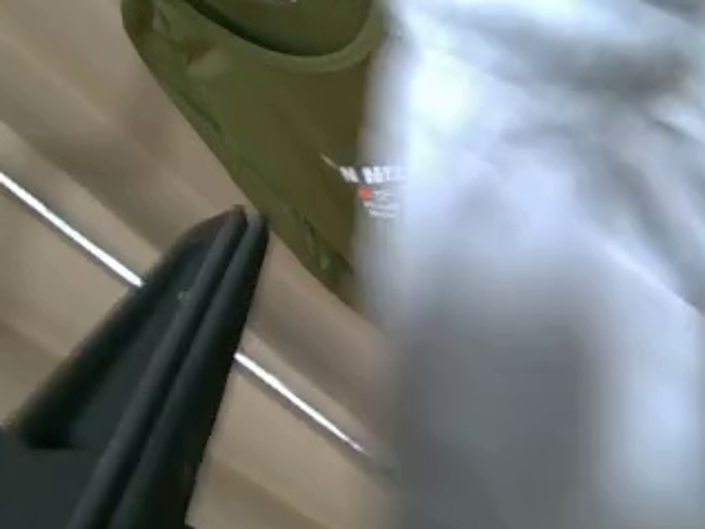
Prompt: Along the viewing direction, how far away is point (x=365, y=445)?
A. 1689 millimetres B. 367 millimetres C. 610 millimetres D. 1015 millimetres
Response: D

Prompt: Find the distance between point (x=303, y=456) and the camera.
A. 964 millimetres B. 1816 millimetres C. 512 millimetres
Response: A

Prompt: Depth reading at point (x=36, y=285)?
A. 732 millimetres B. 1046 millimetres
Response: A

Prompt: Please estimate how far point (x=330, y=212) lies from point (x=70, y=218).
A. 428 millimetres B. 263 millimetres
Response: B

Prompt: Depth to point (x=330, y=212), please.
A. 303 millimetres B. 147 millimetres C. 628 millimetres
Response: C

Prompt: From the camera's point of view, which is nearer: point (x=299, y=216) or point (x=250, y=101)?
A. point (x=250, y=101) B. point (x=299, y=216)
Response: A

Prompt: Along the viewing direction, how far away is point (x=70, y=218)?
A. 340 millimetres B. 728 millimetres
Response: B

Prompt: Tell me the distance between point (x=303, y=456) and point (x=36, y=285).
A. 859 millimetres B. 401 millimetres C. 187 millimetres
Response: B

